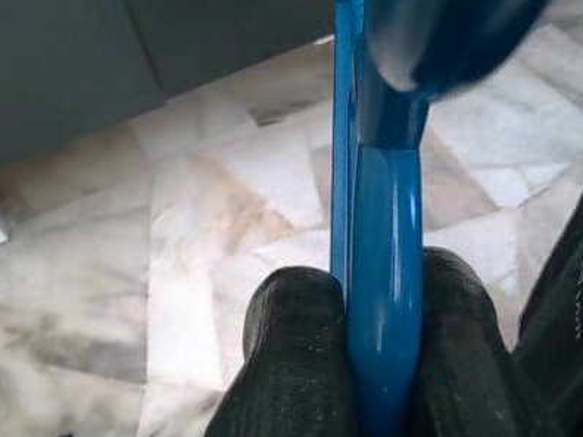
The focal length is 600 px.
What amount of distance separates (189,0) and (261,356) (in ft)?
2.834

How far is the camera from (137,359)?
0.927 meters

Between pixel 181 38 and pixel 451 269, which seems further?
pixel 181 38

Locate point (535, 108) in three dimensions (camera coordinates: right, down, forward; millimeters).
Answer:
(456, -206, 1115)

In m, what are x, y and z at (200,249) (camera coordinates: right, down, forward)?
(-0.154, 0.054, 1.041)

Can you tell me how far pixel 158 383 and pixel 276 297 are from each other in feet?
2.854

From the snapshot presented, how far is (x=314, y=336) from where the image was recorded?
73 millimetres

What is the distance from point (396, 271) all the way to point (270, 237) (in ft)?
3.155

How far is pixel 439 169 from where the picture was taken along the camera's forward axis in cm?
105.9

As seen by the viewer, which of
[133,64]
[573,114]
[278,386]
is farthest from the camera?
[573,114]

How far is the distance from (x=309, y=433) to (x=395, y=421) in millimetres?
15

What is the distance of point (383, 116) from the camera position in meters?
0.073

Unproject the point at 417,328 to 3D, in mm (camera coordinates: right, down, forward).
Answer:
(15, 13, 70)

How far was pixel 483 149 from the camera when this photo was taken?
1072 millimetres

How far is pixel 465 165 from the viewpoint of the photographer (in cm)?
105.6

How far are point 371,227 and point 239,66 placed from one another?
3.019ft

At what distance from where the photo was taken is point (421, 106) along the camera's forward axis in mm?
72

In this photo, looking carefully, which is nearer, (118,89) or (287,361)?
(287,361)

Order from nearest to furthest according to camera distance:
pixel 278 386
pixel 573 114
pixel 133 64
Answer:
pixel 278 386 < pixel 133 64 < pixel 573 114

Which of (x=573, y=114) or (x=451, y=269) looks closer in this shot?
(x=451, y=269)

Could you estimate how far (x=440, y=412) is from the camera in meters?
0.060

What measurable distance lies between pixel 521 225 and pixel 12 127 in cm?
78.8

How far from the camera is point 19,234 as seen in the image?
113.4 centimetres
